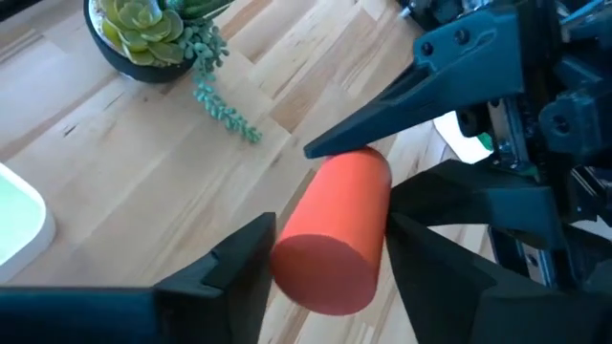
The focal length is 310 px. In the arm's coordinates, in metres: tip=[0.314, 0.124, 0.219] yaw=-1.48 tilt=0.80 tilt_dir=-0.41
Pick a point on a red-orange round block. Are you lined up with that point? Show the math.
Red-orange round block: pixel (340, 225)
Where the gripper would land if lowered vertically: (336, 228)
Error right in the picture ≈ -0.015 m
Error up in the picture ≈ -0.004 m
Picture right, in the arm's axes = (cos(yaw), sin(yaw)) = (cos(-1.48), sin(-1.48)) = (0.091, -0.996)
Picture up, in the arm's axes = (-sin(yaw), cos(yaw)) = (0.996, 0.091)
Move = error right × picture right + error up × picture up = -0.015 × (0.091, -0.996) + (-0.004) × (0.996, 0.091) = (-0.005, 0.015) m
Goal = tip + move = (0.314, 0.124) + (-0.005, 0.015) = (0.309, 0.139) m
Distance to move = √((-0.005)² + 0.015²) = 0.016 m
Lined up (within 0.02 m)? 0.016 < 0.02, so yes
